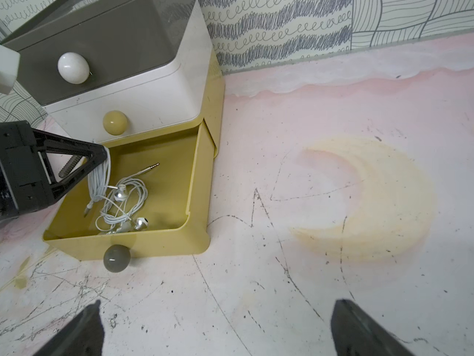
forward gripper travel left to the mustard bottom drawer seen at (179, 180): 252 millimeters.
